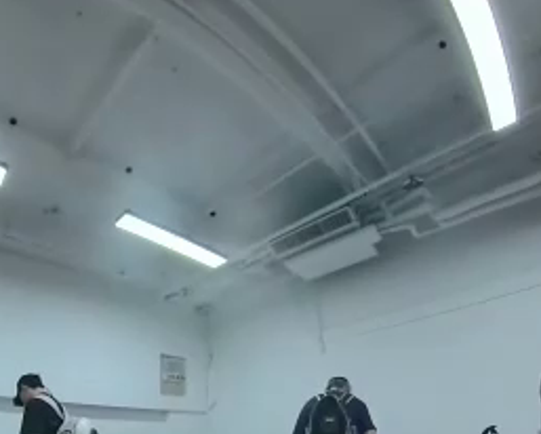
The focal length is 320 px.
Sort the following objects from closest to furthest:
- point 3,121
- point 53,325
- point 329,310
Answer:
point 3,121
point 53,325
point 329,310

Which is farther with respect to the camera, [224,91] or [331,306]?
[331,306]

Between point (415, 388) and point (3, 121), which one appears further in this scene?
point (415, 388)

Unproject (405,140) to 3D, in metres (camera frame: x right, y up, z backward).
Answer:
(1.364, 0.810, -3.564)

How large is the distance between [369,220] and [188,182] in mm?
1943

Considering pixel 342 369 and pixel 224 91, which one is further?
pixel 342 369

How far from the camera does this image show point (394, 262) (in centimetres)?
397.5

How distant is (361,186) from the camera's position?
11.883ft

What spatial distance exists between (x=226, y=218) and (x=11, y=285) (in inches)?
106.27

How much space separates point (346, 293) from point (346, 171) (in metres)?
1.473

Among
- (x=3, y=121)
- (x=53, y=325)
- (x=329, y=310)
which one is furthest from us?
(x=329, y=310)

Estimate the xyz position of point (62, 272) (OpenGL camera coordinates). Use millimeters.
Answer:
(-2570, -556, -3442)

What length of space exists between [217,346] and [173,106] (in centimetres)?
354.7

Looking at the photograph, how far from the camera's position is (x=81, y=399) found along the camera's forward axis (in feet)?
9.192

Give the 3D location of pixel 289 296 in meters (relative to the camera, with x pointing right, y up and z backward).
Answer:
(0.287, -1.052, -4.485)

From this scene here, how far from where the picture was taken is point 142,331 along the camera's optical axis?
3981 mm

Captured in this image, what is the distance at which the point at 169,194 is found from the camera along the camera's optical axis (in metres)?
3.445

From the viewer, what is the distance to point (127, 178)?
10.253ft

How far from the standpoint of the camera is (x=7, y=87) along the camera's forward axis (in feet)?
6.724

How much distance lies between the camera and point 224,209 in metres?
3.820

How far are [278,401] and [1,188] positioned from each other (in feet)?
13.792

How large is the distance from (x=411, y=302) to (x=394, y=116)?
6.170 feet

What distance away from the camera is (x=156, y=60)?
239.3cm
